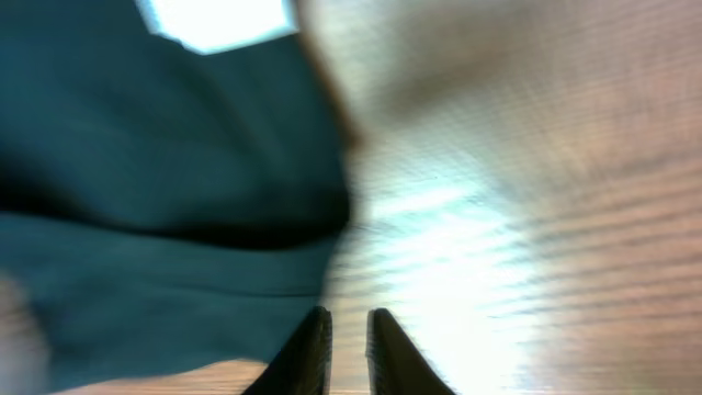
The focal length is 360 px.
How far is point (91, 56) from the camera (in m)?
0.13
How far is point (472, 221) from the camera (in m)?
0.14
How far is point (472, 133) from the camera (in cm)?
12.7
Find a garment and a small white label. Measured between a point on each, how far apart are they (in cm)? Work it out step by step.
Garment: at (173, 199), depth ≈ 15.4 cm
Small white label: at (215, 26), depth ≈ 12.0 cm
Gap in the image plane ≈ 6.6 cm
Depth gap = 15.4 − 12.0 = 3.4 cm
Total distance = √(gap in the image plane² + depth gap²) = √(6.6² + 3.4²) = 7.4 cm
